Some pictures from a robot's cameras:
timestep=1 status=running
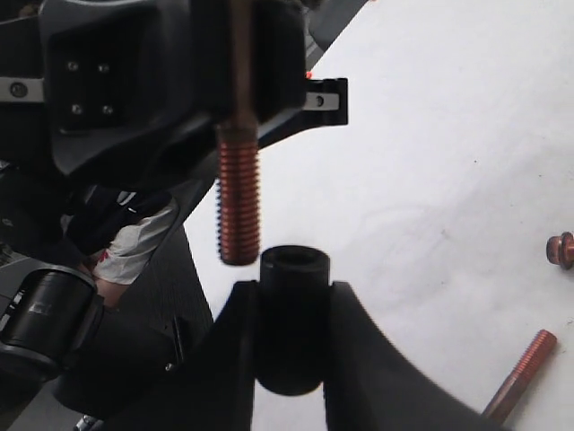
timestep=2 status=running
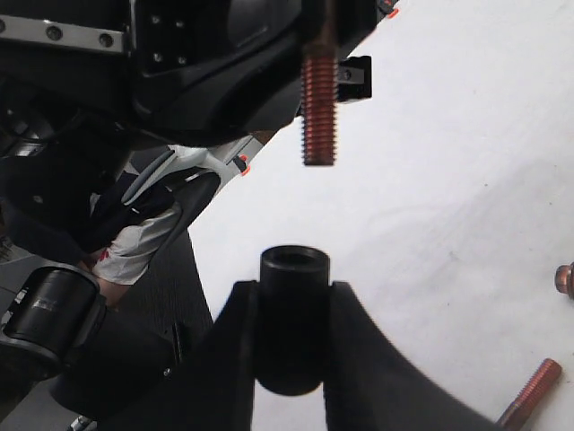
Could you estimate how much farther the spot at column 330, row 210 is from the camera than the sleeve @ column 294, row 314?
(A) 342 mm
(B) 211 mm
A
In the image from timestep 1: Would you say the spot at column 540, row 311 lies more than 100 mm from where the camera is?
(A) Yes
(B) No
A
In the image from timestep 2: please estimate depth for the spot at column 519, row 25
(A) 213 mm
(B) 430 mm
B
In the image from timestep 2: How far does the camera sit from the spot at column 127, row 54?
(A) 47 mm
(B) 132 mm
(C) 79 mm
B
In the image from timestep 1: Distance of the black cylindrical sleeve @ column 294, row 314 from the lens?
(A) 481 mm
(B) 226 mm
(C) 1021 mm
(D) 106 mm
D
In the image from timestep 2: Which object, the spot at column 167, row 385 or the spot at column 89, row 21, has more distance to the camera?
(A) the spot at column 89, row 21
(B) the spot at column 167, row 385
A
